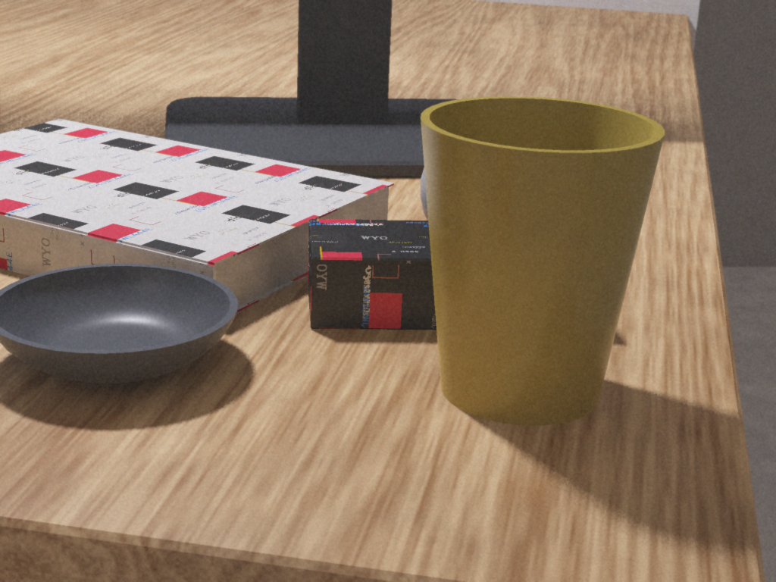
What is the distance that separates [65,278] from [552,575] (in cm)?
24.4

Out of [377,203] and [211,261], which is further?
[377,203]

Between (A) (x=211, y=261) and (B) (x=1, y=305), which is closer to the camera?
(B) (x=1, y=305)

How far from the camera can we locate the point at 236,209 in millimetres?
592

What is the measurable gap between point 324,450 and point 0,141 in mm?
339

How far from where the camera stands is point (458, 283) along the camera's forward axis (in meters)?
0.445

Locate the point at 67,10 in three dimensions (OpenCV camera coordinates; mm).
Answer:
(-306, -268, 1264)

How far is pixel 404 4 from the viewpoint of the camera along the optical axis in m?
1.391

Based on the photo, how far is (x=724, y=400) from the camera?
483 mm

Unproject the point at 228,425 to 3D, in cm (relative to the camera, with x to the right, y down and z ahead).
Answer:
(-5.4, 4.6, 44.8)

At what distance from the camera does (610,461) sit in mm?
434

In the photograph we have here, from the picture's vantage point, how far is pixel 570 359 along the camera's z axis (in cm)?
44.8

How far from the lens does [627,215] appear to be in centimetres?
43.2

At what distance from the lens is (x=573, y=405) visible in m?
0.458

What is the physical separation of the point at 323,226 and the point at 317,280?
4.1 centimetres

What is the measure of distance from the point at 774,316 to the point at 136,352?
8.188 ft

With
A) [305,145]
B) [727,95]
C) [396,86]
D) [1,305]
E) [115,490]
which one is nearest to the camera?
[115,490]
